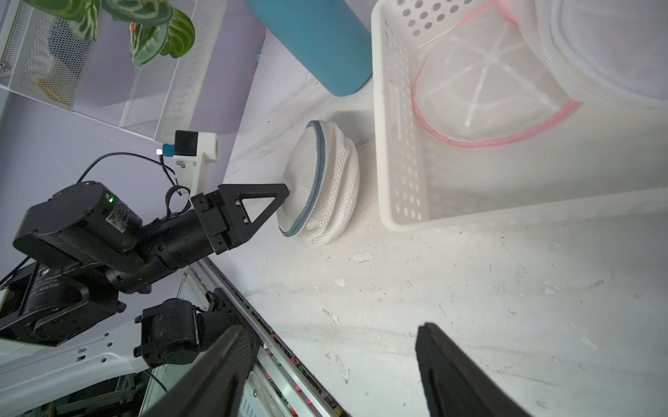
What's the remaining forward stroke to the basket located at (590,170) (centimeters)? 12 cm
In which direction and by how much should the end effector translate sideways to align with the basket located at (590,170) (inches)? Right by 8 in
